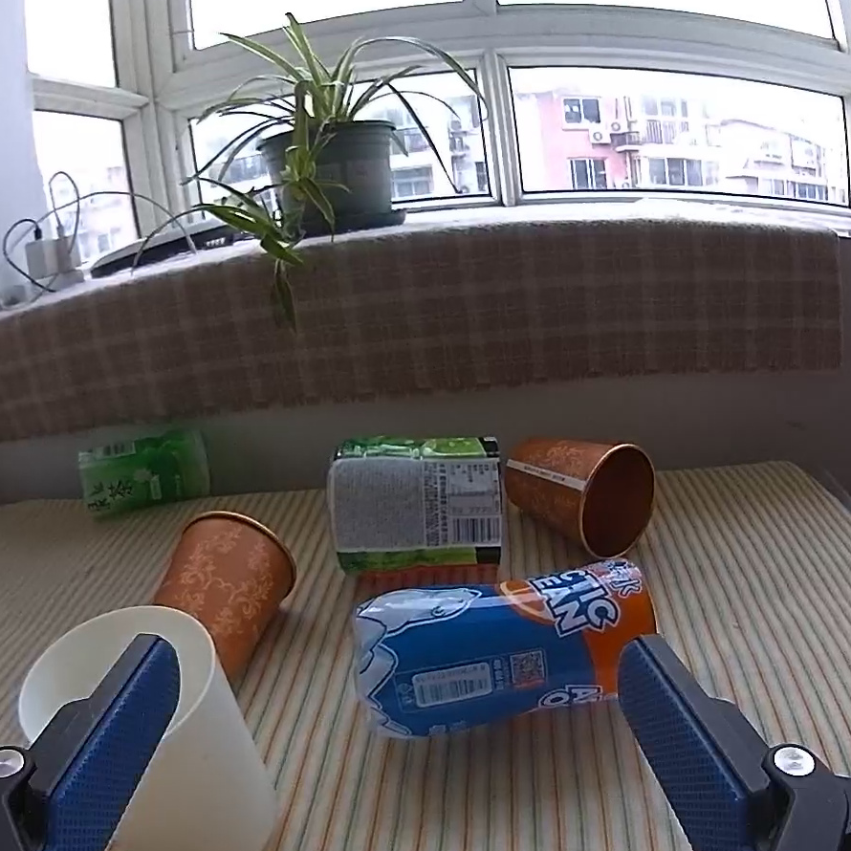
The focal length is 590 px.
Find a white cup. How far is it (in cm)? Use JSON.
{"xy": [199, 818], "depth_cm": 16.5}
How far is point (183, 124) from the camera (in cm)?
105.2
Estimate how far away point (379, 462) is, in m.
0.33
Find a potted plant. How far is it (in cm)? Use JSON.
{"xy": [305, 153], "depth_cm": 40.8}
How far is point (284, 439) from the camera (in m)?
0.52
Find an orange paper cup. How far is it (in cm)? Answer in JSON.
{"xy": [608, 498], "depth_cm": 37.5}
